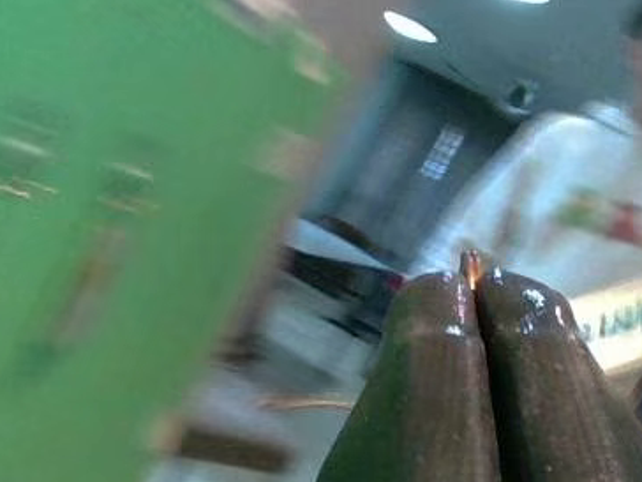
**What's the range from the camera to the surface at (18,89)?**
35.5 cm

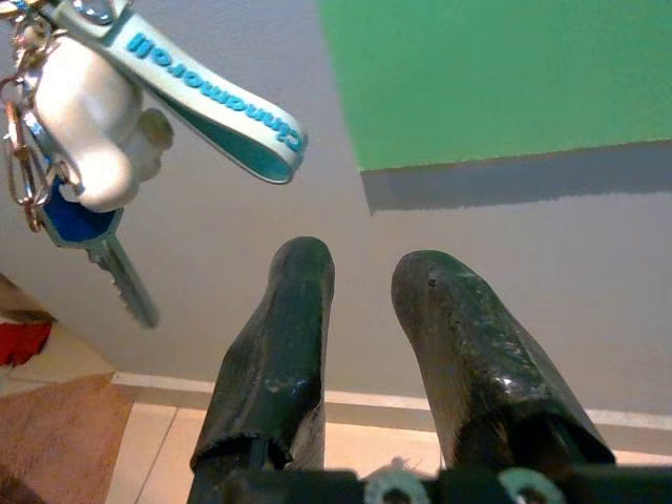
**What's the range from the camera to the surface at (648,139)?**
26.7 cm

